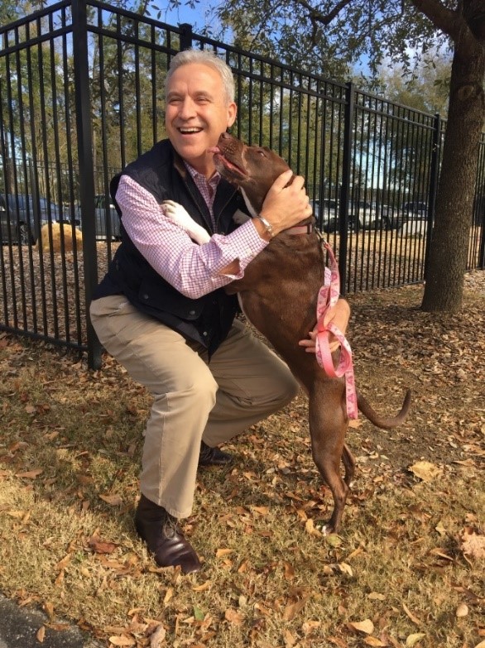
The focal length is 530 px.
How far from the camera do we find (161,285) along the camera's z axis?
2555 mm

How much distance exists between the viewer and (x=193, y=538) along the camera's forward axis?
278cm

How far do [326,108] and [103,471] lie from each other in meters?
6.19

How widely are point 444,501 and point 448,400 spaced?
1.57 metres

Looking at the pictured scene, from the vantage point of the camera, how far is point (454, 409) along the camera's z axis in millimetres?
4375

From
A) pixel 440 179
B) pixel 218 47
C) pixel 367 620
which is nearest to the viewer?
pixel 367 620

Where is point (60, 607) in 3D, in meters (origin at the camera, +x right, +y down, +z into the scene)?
(-0.78, 1.20, 2.27)

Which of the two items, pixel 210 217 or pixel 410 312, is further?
pixel 410 312

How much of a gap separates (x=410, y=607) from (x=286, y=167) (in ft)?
7.05

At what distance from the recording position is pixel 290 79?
6336 mm

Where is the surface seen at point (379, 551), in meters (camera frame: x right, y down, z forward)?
(0.69, 1.14, 2.68)

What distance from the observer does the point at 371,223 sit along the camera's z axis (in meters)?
9.88

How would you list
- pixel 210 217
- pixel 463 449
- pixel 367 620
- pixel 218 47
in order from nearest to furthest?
pixel 367 620, pixel 210 217, pixel 463 449, pixel 218 47

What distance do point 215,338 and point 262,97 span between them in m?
4.50

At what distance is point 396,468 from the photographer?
11.5 feet

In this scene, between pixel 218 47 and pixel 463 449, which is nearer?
pixel 463 449

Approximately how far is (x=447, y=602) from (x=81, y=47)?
437 centimetres

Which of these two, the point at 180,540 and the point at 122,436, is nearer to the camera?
the point at 180,540

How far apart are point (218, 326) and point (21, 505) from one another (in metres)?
1.49

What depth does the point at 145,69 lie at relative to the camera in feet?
29.6

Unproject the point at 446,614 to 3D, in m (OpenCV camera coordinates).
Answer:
(0.88, 1.26, 2.31)

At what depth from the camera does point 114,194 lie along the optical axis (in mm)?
2615

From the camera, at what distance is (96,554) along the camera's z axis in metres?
2.60
